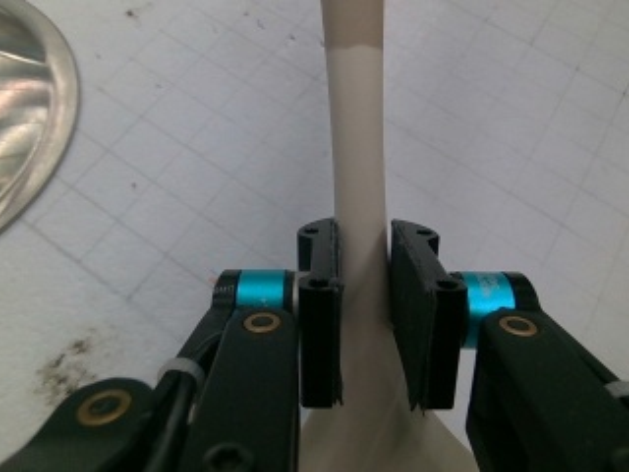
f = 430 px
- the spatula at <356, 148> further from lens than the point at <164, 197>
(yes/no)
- No
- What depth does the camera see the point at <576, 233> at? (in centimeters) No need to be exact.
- 17 cm
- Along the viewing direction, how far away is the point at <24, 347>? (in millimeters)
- 142 mm
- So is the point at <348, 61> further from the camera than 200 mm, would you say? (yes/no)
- No
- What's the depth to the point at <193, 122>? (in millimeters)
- 175 mm
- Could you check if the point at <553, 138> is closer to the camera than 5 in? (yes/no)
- No
